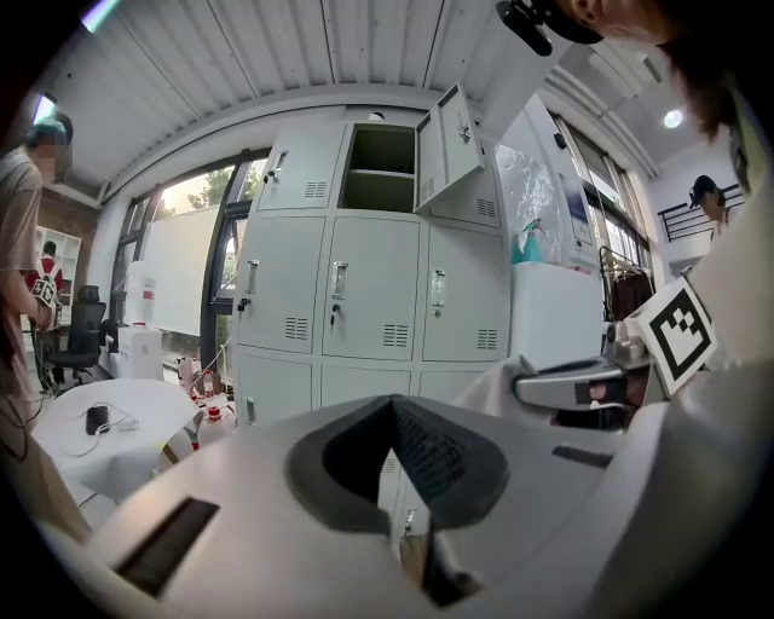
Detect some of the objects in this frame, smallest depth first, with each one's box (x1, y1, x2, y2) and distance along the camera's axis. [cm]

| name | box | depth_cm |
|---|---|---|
| white cabinet | [237, 353, 312, 426] | 48.8 |
| white cabinet | [322, 365, 410, 406] | 50.3 |
| gray metal locker | [235, 216, 325, 354] | 51.0 |
| white cabinet | [420, 371, 481, 404] | 51.9 |
| gray metal locker | [323, 216, 420, 360] | 52.3 |
| gray metal locker | [258, 122, 345, 210] | 52.4 |
| gray metal locker | [423, 224, 510, 361] | 53.6 |
| gray metal locker | [429, 167, 499, 228] | 55.7 |
| teal spray bottle | [522, 218, 543, 262] | 59.7 |

